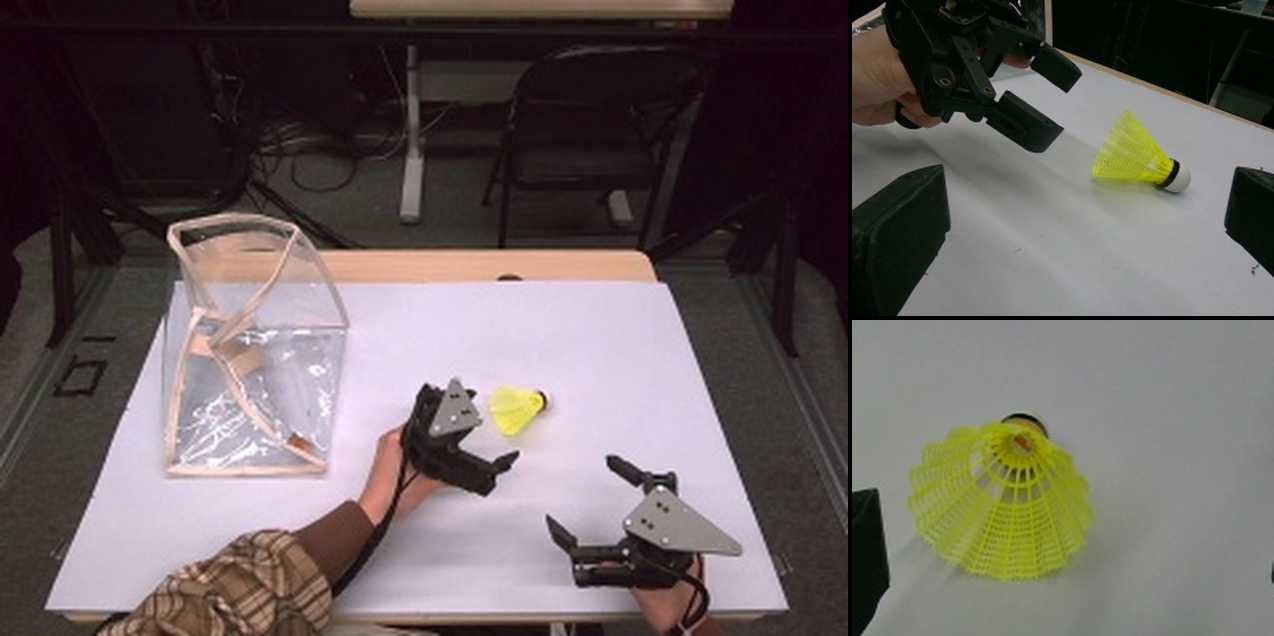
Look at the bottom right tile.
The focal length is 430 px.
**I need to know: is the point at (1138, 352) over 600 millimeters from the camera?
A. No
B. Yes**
A

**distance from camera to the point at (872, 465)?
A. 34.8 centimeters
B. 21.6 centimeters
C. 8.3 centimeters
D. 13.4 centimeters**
B

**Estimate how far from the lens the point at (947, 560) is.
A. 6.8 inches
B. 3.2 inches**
A

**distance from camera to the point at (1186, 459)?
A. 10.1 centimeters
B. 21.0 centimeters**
B

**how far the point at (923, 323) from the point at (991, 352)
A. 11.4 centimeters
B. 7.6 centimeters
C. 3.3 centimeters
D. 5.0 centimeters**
B

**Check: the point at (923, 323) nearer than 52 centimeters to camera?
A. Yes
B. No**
A

